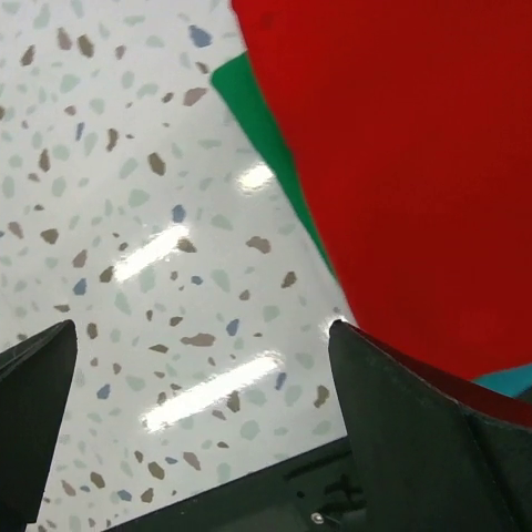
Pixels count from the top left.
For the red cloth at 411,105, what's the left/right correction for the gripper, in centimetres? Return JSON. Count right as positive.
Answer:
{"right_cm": 10.7}
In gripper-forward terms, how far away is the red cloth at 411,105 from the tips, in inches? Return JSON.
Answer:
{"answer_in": 4.9}
